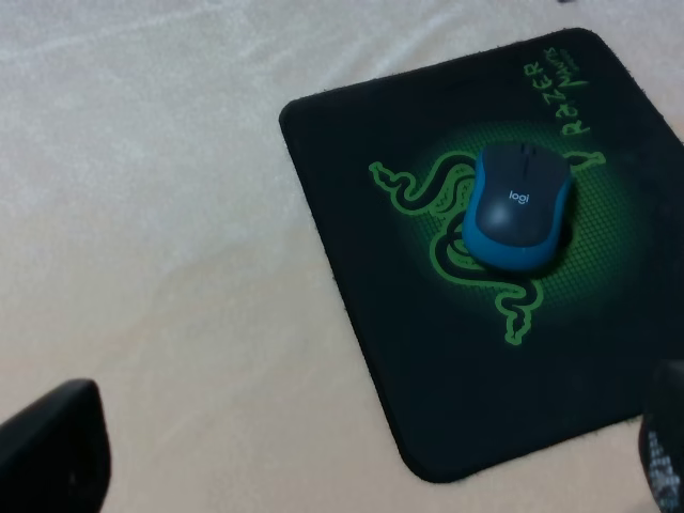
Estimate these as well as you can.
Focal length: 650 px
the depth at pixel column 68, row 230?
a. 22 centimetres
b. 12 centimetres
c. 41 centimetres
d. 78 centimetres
c.
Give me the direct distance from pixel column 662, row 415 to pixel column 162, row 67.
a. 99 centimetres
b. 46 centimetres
b.
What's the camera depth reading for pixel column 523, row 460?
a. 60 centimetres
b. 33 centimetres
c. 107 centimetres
b.
